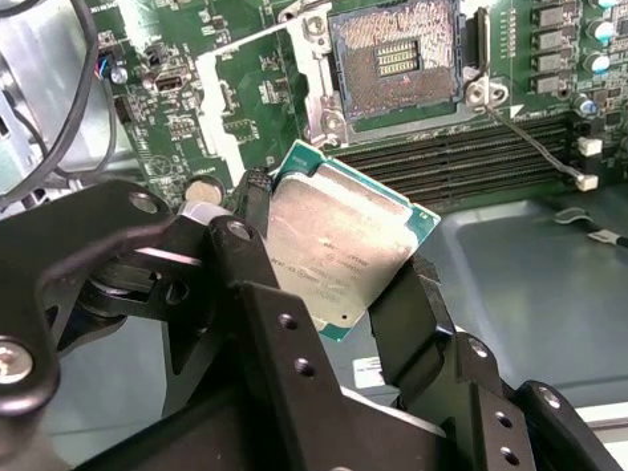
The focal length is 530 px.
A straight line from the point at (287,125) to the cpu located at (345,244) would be 14.4 cm long.
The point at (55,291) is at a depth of 8.1 cm.
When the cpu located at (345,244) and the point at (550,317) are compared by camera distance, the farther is the point at (550,317).
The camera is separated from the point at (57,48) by 26.7 cm.
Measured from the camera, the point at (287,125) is 27.8 cm away.
